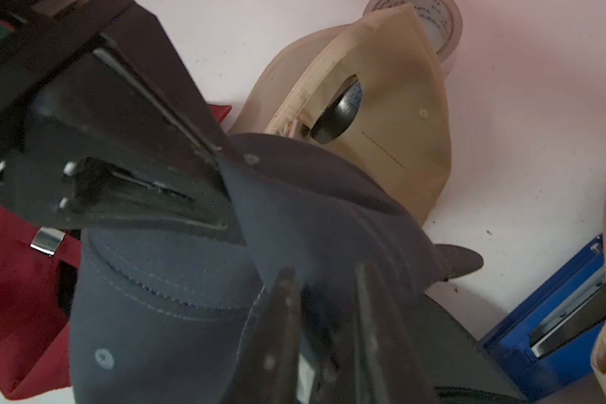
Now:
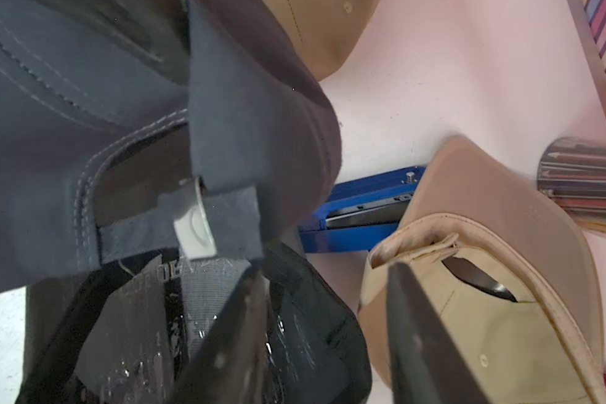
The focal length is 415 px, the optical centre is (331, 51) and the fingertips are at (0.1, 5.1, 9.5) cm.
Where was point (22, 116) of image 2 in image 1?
[157, 331]
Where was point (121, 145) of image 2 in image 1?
[249, 330]
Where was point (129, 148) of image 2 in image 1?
[256, 330]
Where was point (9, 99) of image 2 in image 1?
[145, 320]
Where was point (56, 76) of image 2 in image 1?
[167, 285]
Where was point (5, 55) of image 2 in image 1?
[132, 283]
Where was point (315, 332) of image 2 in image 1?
out of view
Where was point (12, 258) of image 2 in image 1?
out of view
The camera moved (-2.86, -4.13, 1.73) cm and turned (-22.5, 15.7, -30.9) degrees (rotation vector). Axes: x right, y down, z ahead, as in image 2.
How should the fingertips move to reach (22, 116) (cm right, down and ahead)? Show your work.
Match in image 1: (157, 331)
Lens distortion: small, but non-square pixels can throw off triangulation
Estimated depth ≈ 13.3 cm
Right of the camera = (x - centre x) · depth / focal length = (22 - 331) · 13.3 / 415 = -9.9 cm
Down from the camera = (y - centre y) · depth / focal length = (116 - 51) · 13.3 / 415 = 2.1 cm
Offset = (right, down, depth) - fingertips = (-9.9, 2.1, 13.3) - (0.1, 5.1, 9.5) = (-10.0, -3.0, 3.8) cm
Is that point where the fingertips would close? no
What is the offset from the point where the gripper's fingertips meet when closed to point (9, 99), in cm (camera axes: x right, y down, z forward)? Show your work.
Match in image 1: (145, 320)
Lens distortion: small, but non-square pixels can throw off triangulation
Estimated depth ≈ 12.9 cm
Right of the camera = (x - centre x) · depth / focal length = (9 - 331) · 12.9 / 415 = -10.0 cm
Down from the camera = (y - centre y) · depth / focal length = (99 - 51) · 12.9 / 415 = 1.5 cm
Offset = (right, down, depth) - fingertips = (-10.0, 1.5, 12.9) - (0.1, 5.1, 9.5) = (-10.1, -3.6, 3.4) cm
Is that point where the fingertips would close? no
